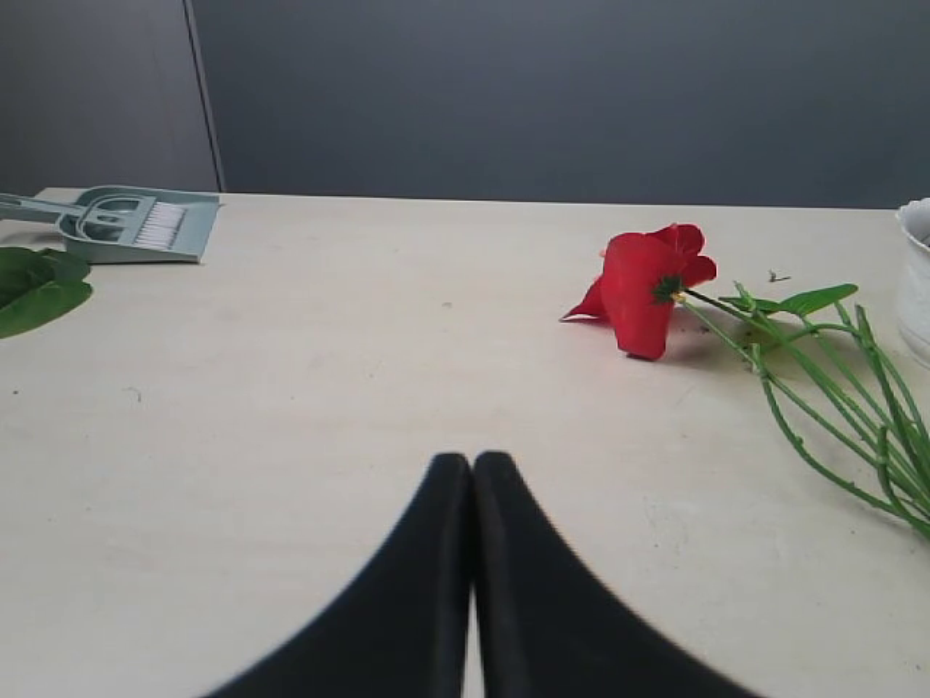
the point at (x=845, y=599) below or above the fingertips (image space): below
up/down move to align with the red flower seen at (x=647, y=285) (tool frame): down: 62 mm
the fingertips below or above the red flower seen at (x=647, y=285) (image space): below
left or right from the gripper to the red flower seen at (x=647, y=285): right
